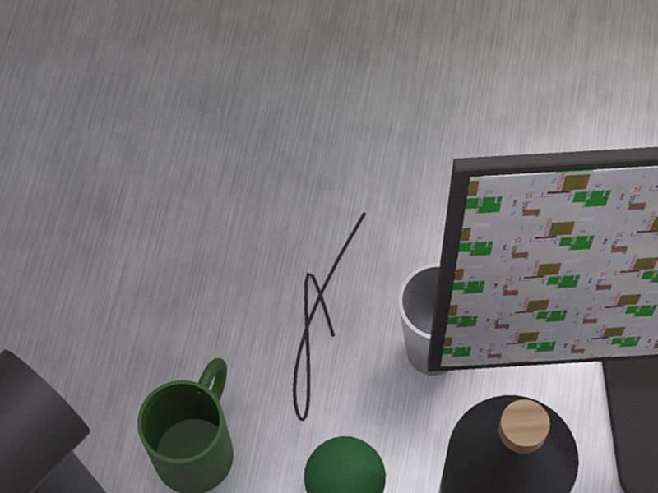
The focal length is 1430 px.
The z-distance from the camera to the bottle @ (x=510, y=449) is 89.2 centimeters.
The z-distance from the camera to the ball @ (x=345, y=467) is 112.2 centimeters.
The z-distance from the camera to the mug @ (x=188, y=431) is 120.2 centimeters.
